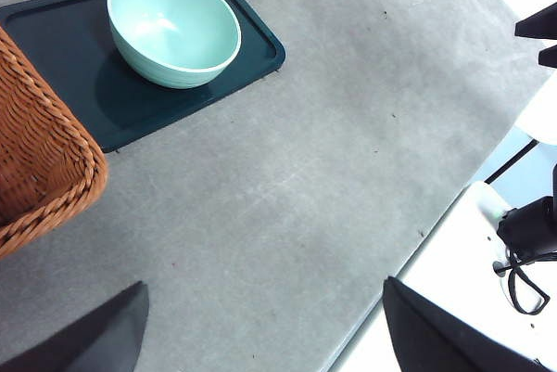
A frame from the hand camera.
Distance from the fingertips to the wicker basket @ column 51, row 161: 0.248 metres.
